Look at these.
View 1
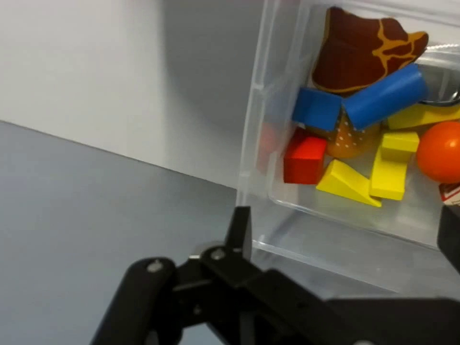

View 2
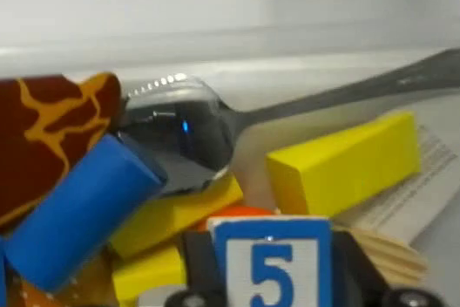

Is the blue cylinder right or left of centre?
Left.
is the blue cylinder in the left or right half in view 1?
Right.
